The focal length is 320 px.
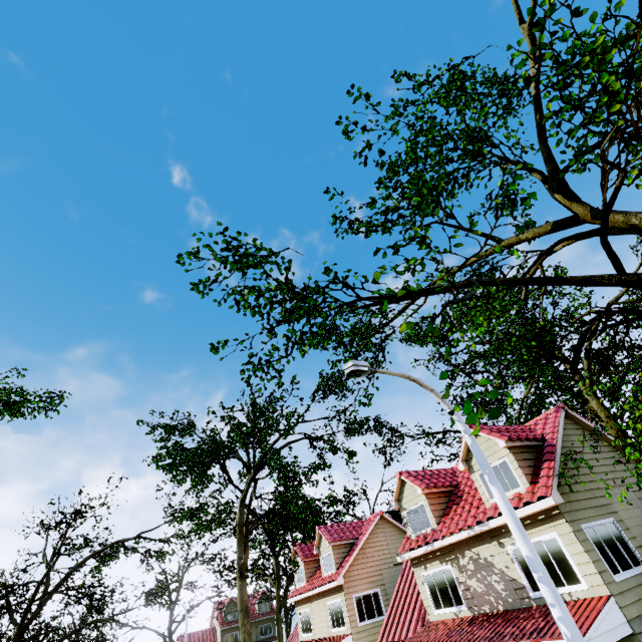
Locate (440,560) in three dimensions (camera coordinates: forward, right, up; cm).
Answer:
(1354, 506, -1009)

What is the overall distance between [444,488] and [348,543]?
33.7ft

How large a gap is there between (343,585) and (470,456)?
13201 millimetres

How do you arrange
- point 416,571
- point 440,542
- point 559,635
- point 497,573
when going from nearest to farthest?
1. point 559,635
2. point 497,573
3. point 440,542
4. point 416,571

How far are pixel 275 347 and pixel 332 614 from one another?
810 inches

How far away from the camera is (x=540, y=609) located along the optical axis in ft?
32.1

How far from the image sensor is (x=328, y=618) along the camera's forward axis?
2020cm

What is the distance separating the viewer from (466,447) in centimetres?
1312

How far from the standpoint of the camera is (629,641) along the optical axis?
324 inches

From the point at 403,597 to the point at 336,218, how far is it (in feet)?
65.6

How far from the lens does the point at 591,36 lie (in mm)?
9133

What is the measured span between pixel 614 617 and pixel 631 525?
4.09 meters

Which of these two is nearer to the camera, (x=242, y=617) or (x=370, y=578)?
(x=370, y=578)

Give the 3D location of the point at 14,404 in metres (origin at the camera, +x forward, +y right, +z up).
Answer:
(20.86, -19.91, -5.44)

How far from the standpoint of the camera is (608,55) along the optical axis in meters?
5.66

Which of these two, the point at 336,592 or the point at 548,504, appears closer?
the point at 548,504

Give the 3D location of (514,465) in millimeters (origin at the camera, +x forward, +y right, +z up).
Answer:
(11414, 6866, -5154)

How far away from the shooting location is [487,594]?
38.1ft

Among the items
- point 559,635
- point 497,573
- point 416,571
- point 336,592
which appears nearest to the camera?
point 559,635

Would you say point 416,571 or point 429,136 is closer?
point 429,136

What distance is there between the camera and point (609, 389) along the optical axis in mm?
26547

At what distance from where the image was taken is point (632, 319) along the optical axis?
8.17m

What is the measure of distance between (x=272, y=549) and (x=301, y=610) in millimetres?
18652
